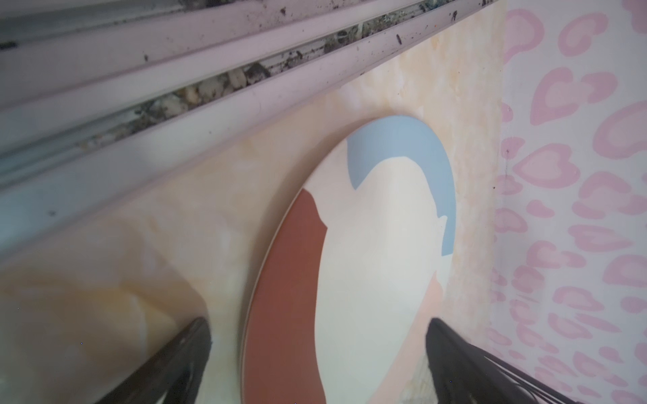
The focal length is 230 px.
* **lateral correction for the pastel plate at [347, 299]:** right
* **the pastel plate forward offset from the fingertips along the approach axis:** 49 millimeters
